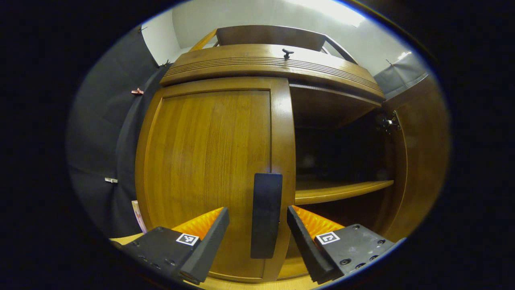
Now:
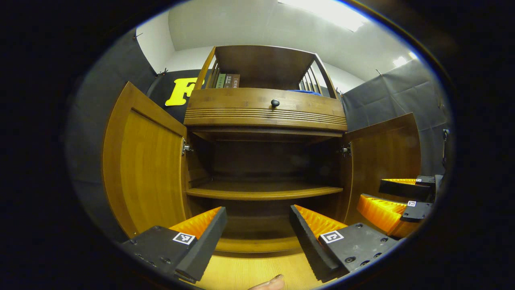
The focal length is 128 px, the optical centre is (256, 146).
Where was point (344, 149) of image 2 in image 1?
[389, 121]
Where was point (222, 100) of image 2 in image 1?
[214, 54]
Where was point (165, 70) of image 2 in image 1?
[168, 61]
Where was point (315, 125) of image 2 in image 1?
[347, 82]
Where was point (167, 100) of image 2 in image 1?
hidden
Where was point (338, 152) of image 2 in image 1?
[380, 129]
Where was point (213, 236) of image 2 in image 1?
on the gripper
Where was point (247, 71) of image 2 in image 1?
hidden
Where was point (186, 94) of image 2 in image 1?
hidden
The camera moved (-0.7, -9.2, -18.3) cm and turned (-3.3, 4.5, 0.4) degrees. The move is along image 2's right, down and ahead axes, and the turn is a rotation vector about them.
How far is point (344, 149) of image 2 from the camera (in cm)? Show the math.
Same point in image 1: (389, 121)
Lens distortion: too large to triangulate
Depth by eye: about 38.3 cm
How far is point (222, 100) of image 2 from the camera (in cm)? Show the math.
Same point in image 1: (214, 54)
Lens distortion: too large to triangulate
Depth by eye: about 38.0 cm
